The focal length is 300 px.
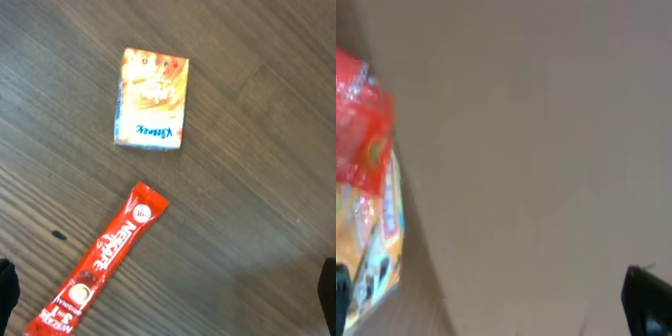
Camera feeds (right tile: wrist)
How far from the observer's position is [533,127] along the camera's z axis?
407 mm

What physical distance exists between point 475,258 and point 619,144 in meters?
0.287

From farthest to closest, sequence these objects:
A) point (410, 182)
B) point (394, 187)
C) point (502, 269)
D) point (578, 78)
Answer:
point (502, 269), point (410, 182), point (578, 78), point (394, 187)

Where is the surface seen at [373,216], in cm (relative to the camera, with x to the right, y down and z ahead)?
(-12.1, 4.5, 27.4)

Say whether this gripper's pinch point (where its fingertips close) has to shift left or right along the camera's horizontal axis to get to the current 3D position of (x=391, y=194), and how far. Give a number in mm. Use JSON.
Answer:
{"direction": "left", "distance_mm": 112}

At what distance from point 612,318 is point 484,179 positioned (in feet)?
1.091

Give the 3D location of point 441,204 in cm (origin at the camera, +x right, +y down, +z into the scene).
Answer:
(-9.7, 5.6, 46.7)

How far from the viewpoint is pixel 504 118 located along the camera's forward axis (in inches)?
15.97

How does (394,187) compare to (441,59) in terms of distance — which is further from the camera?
(441,59)

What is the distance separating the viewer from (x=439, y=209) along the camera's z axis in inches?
18.57

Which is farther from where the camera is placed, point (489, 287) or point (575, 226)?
point (489, 287)

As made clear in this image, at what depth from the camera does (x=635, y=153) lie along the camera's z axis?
40.9 centimetres

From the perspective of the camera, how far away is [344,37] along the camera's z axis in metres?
0.333

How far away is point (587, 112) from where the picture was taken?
15.46 inches

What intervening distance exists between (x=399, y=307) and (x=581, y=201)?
0.947 ft

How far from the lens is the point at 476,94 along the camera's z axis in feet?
1.300

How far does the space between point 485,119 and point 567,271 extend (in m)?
0.278

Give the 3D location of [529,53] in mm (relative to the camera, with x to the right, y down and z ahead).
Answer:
(31, -139, 369)

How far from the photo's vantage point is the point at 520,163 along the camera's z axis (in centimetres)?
42.9

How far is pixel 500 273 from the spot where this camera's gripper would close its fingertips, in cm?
44.0

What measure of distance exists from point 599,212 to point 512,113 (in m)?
0.193

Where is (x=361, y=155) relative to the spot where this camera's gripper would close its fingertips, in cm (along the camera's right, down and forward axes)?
(-11.6, -4.6, 15.8)

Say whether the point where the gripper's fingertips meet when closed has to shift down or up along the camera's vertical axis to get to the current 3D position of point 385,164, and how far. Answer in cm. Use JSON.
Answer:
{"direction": "up", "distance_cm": 3.8}

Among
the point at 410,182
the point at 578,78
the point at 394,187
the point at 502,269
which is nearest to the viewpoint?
the point at 394,187

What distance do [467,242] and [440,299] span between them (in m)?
0.137

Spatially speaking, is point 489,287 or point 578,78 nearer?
point 578,78

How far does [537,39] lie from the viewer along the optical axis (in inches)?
14.19
